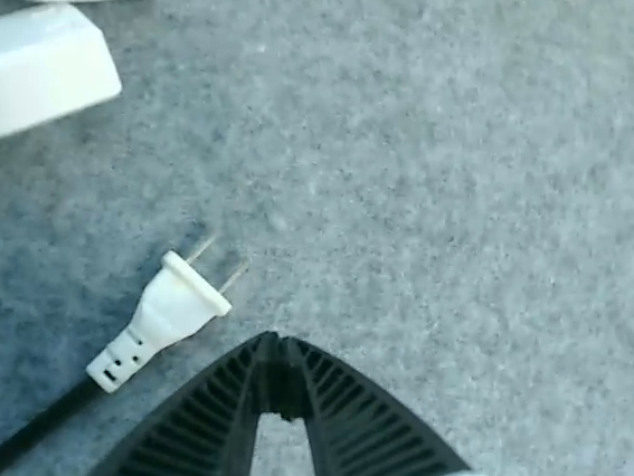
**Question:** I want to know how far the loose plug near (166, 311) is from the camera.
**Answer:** Around 15.8 cm.

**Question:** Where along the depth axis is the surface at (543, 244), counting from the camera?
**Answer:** It's roughly 21.7 cm from the lens.

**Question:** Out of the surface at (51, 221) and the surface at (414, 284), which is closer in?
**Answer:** Pretty sure it's the surface at (51, 221).

